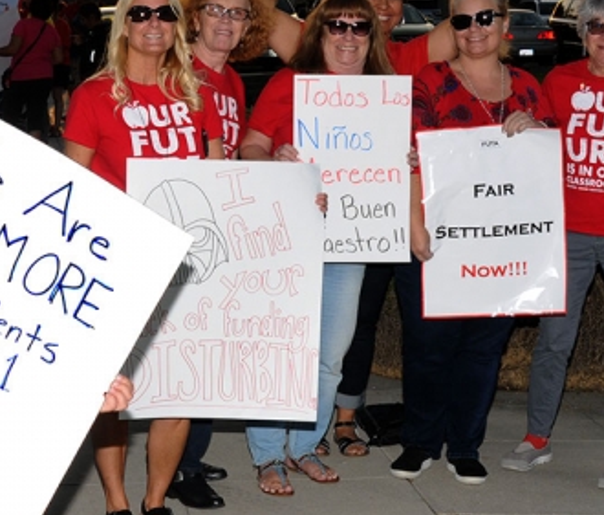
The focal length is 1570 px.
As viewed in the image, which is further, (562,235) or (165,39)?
(562,235)

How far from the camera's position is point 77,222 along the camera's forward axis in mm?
3580

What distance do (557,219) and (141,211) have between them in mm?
3164

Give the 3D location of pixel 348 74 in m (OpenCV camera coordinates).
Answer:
(0.18, -0.72, 6.19)

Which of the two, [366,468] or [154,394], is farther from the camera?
[366,468]

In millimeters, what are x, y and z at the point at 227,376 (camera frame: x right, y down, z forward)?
(-272, 437, 5774)

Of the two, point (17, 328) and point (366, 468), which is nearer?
point (17, 328)

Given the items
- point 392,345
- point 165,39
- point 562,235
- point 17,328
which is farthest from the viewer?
point 392,345

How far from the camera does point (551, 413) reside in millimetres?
6798

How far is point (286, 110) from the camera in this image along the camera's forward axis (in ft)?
20.3

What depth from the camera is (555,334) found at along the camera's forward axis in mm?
6724

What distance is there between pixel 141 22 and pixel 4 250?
200cm

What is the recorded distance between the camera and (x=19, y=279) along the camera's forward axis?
359 cm

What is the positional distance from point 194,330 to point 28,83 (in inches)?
484

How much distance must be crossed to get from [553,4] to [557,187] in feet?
125

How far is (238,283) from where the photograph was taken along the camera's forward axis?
5819 mm

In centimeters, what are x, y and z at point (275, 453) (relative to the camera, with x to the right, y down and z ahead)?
(-11, 79, 632)

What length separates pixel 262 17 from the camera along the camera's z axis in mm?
6161

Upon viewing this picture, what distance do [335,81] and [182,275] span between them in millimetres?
1011

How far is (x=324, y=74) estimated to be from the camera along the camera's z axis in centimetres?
622

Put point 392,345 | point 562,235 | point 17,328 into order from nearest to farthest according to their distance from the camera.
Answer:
point 17,328 → point 562,235 → point 392,345

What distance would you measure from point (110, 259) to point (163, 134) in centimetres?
197

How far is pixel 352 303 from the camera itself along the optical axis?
637cm
